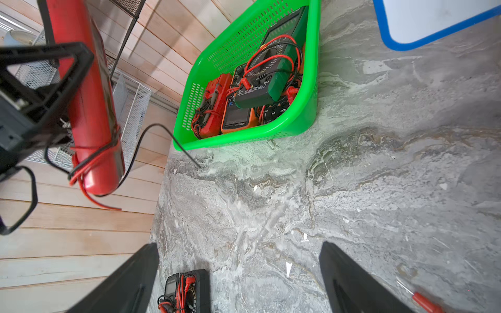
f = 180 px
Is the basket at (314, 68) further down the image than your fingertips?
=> No.
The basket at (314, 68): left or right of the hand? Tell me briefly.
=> Confirmed: right.
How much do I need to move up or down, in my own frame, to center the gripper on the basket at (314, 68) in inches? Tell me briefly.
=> 3.2 in up relative to the gripper axis.
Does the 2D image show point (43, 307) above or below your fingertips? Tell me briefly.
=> Point (43, 307) appears below the fingertips in the 2D image.
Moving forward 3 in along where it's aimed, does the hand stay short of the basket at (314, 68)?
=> Yes.
